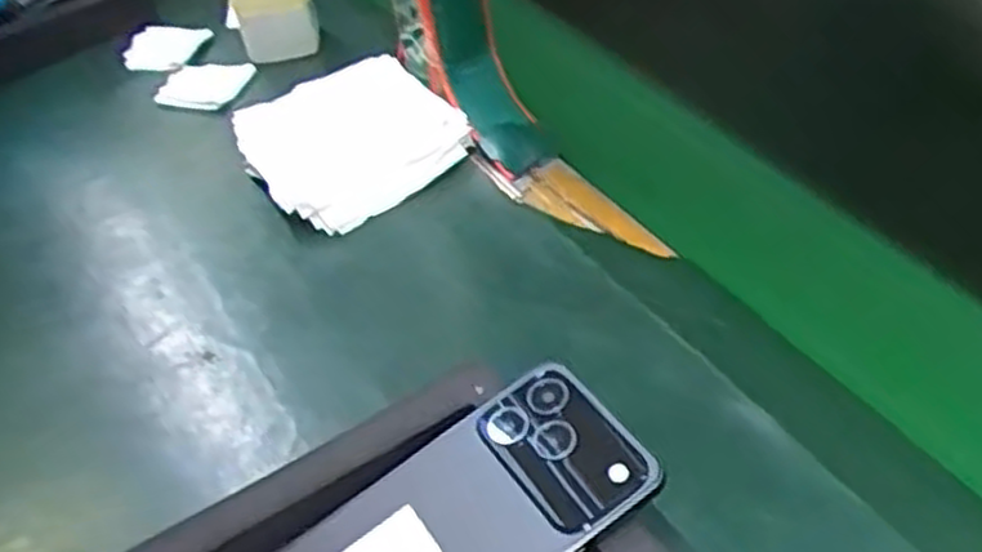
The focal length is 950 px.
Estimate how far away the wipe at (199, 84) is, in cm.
65.2
